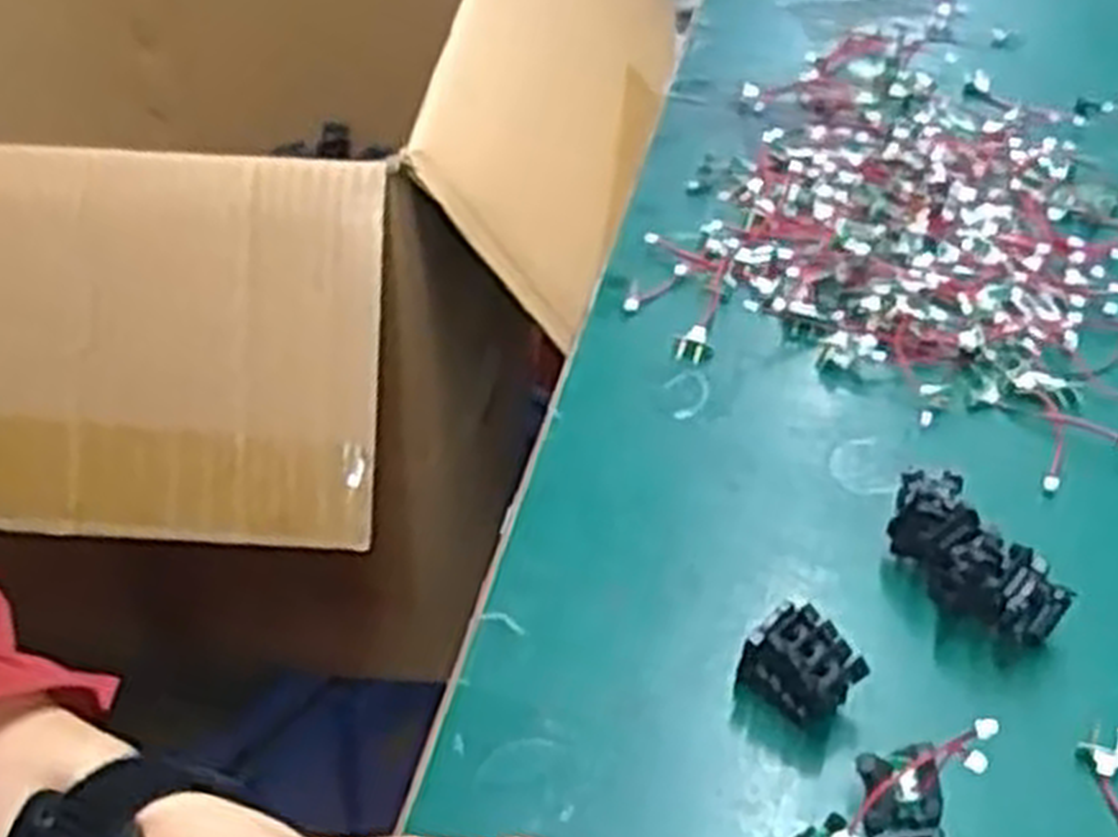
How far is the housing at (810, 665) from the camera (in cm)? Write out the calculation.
Edges: (753, 630), (844, 703)
Real span ≈ 3.5 cm
Span in pixels = √((844 − 753)² + (703 − 630)²) = 117 px
Focal length ≈ 1290 px
Depth = focal length × real span ÷ span in pixels = 1290 × 3.5 ÷ 117 = 38.6 cm
